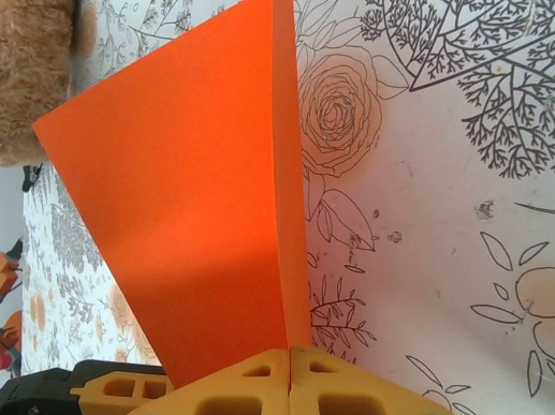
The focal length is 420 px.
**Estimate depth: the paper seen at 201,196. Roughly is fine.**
10 centimetres or so.

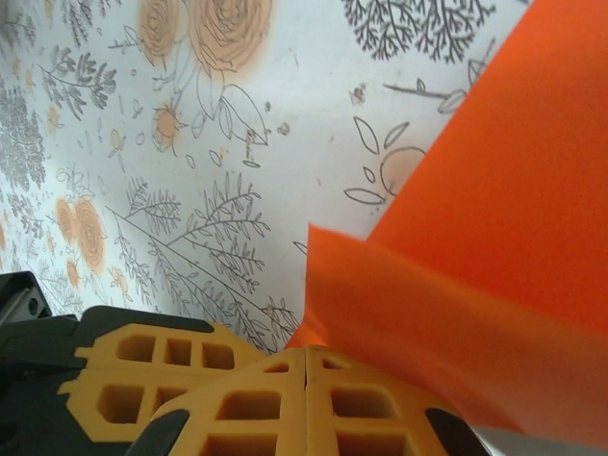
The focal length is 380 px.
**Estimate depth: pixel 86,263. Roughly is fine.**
24 centimetres or so.

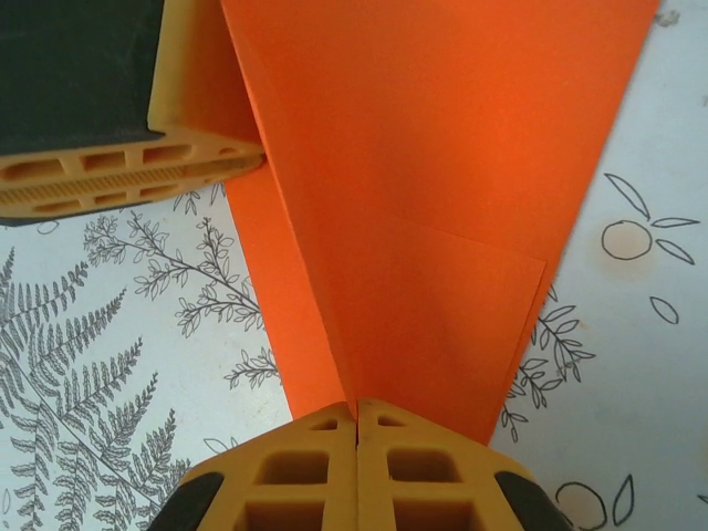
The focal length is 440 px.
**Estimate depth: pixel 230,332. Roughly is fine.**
12 centimetres or so.

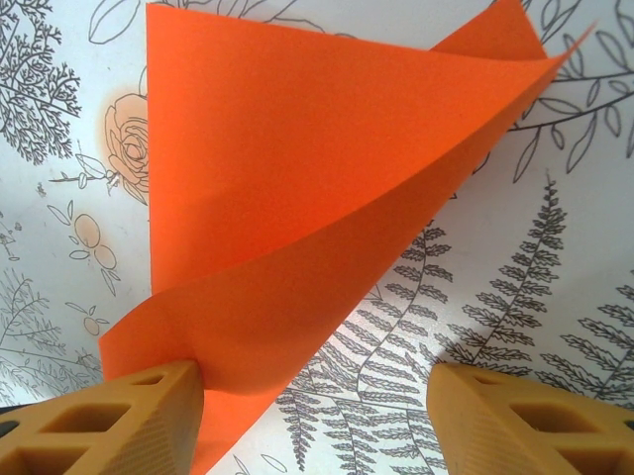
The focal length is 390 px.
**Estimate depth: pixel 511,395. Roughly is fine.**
7 centimetres or so.

